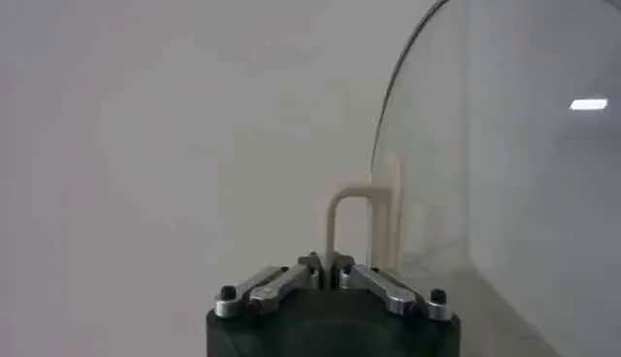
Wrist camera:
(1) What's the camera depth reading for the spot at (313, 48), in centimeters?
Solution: 51
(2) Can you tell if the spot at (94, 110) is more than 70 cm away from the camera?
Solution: no
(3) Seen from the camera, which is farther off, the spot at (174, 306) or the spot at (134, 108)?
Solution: spot at (174, 306)
